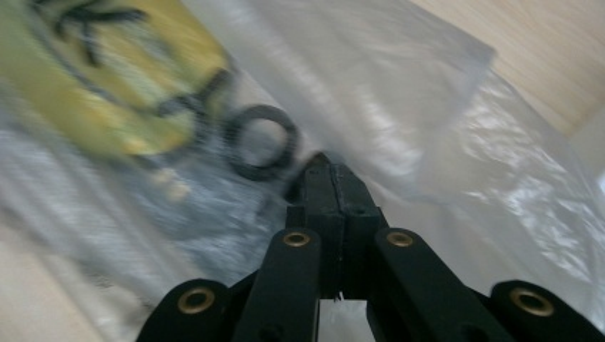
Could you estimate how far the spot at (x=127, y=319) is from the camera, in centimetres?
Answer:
12.9 centimetres
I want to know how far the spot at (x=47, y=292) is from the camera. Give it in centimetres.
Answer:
14.4 centimetres
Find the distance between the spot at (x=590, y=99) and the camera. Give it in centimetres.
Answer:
20.3 centimetres
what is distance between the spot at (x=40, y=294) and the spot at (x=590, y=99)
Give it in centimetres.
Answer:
33.4 centimetres
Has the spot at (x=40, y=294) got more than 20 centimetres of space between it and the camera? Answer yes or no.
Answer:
no
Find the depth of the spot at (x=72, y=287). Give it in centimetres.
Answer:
13.8 centimetres
